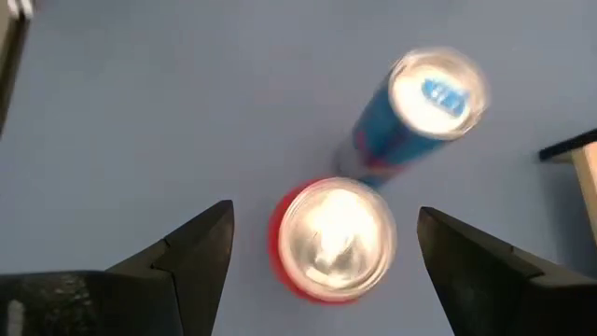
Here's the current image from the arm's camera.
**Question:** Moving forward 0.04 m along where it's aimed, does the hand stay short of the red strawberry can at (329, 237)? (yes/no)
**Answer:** no

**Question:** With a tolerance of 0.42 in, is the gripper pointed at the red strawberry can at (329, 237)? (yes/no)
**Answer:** no

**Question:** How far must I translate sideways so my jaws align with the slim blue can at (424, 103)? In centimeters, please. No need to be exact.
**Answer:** right: 5 cm

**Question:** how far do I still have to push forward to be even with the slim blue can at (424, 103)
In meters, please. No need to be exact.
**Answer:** roughly 0.06 m

